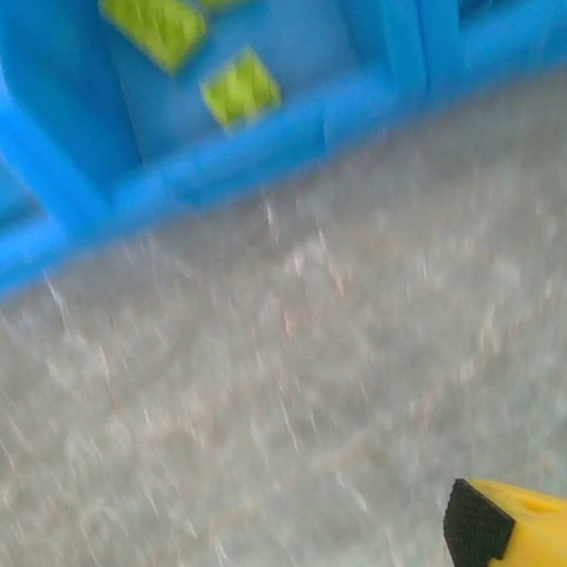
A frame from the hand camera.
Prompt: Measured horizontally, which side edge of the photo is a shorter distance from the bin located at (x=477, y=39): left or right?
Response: Right

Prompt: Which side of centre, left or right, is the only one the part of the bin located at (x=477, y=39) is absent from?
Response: Left

